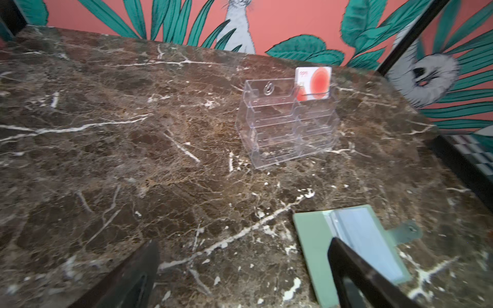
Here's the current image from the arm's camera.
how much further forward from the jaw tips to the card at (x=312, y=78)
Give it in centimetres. Estimated 28.8 cm.
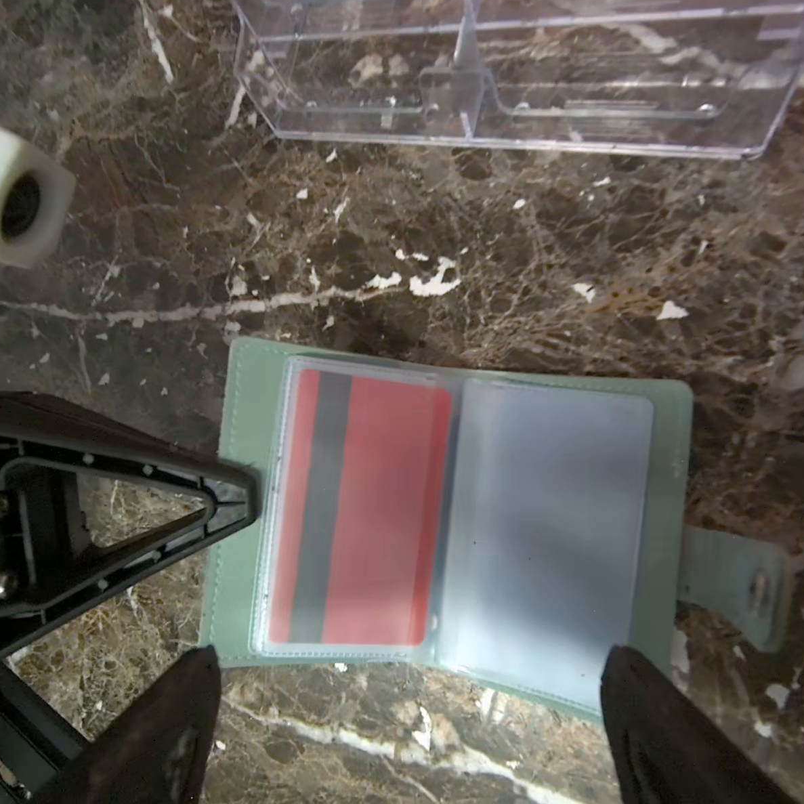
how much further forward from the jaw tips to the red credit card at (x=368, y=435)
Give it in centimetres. Estimated 7.5 cm.
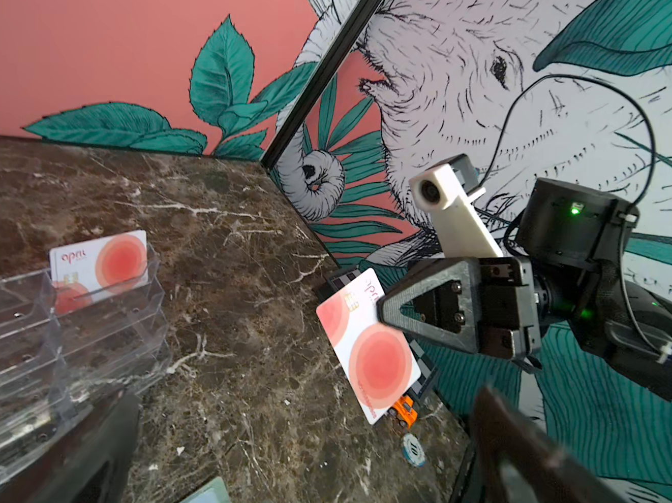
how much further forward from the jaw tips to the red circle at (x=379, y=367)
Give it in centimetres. Estimated 10.4 cm.
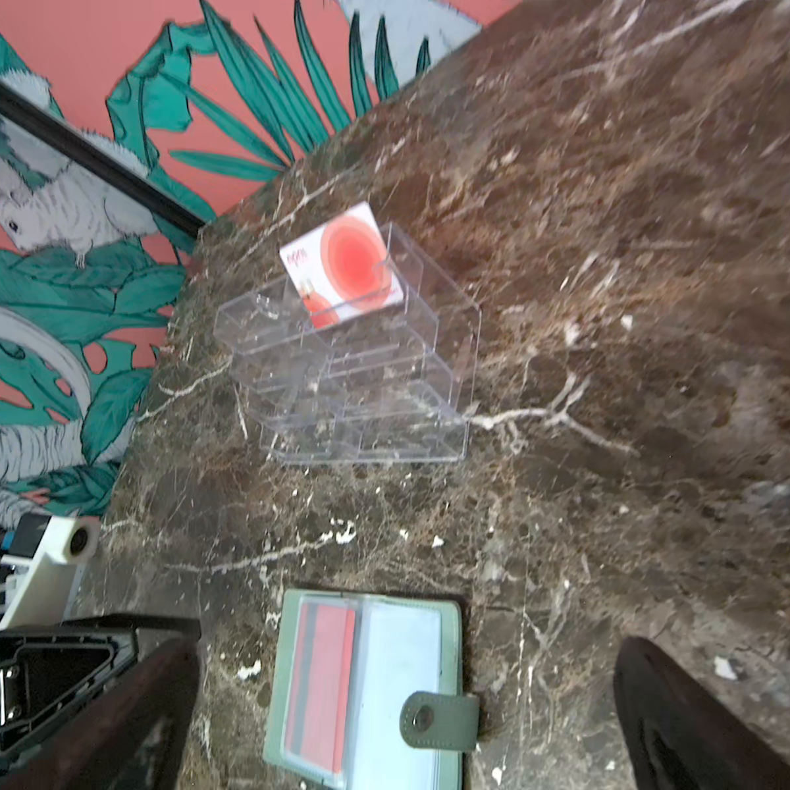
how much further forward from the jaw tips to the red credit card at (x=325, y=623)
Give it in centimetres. Estimated 15.0 cm.
